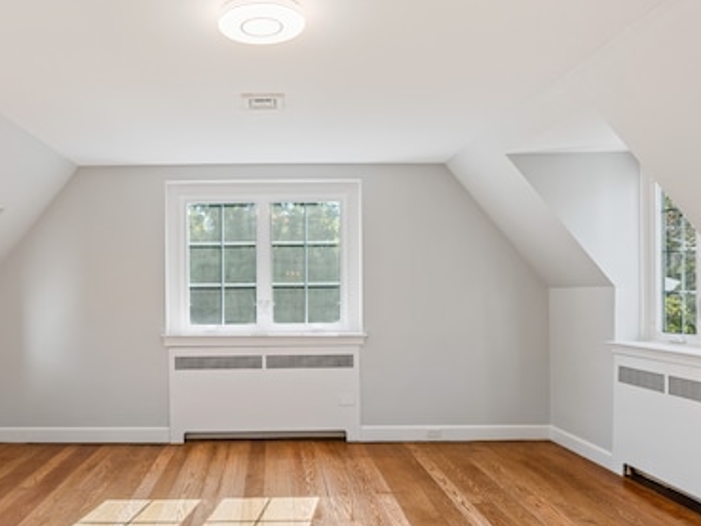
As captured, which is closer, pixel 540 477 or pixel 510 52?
pixel 510 52

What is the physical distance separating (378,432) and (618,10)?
351cm

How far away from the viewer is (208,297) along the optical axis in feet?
17.1

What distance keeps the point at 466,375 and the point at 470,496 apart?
5.23ft

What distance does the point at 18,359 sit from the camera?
479 cm

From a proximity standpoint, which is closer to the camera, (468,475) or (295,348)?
(468,475)

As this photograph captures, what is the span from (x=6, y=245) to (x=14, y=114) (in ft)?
5.12

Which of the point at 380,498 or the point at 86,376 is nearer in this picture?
the point at 380,498

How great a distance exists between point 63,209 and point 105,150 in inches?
31.3

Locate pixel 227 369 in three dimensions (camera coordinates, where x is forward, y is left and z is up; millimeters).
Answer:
(4981, 1008, -866)

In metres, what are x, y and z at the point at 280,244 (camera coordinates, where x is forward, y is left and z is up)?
(5.32, 0.61, 0.16)

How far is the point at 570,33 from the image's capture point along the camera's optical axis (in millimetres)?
2834

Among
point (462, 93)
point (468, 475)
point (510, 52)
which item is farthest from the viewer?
point (468, 475)

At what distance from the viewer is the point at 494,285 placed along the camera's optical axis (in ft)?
17.7

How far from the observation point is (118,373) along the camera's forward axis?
4891 millimetres

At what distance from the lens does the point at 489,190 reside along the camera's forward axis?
5028mm

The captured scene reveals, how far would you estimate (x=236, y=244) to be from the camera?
17.3 ft

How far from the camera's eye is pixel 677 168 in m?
3.19

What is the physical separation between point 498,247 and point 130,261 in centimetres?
303

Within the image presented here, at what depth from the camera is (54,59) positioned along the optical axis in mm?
2765

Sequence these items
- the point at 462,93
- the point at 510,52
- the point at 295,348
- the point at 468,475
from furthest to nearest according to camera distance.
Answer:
the point at 295,348
the point at 468,475
the point at 462,93
the point at 510,52

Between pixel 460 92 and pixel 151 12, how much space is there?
70.0 inches

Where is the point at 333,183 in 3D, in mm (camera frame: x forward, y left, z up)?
(5343, 163, 658)
